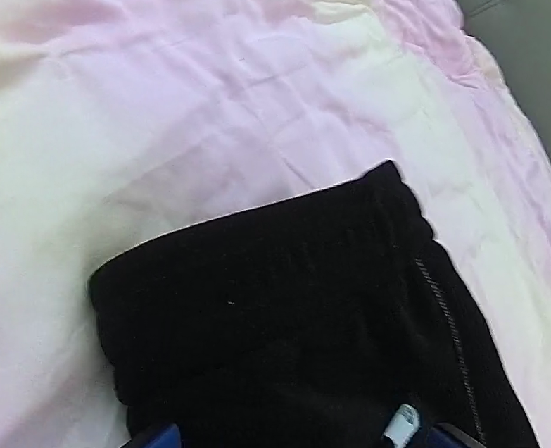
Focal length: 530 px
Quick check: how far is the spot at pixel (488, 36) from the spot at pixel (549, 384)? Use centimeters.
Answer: About 75.8 centimeters
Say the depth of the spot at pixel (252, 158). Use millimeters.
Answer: About 284 millimeters
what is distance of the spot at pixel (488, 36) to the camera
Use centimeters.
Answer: About 98.1 centimeters
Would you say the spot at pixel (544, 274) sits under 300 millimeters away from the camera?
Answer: No
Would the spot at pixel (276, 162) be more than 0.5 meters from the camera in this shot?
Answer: No
